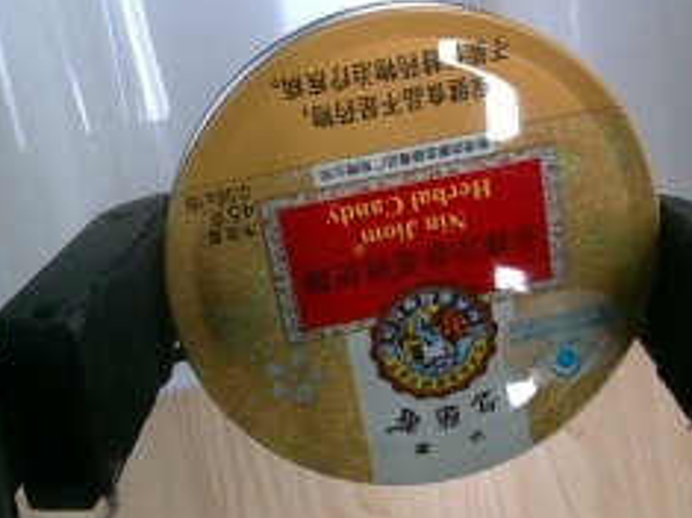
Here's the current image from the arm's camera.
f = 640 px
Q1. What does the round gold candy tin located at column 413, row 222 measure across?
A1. around 67mm

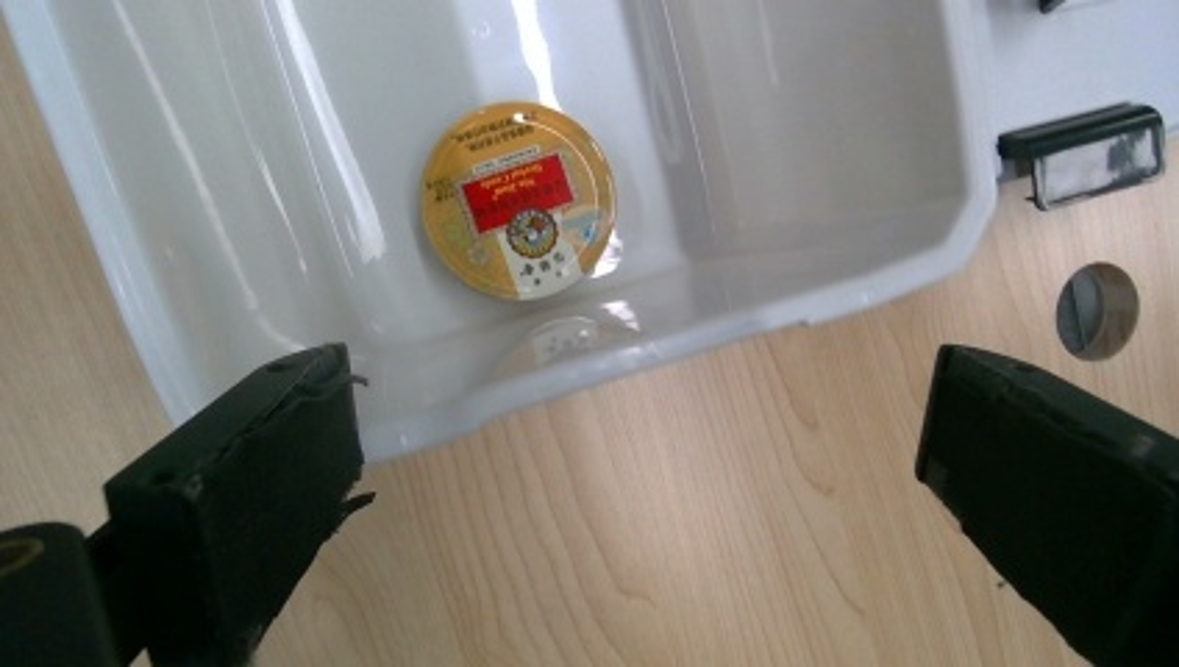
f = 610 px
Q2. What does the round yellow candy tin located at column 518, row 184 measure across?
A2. around 67mm

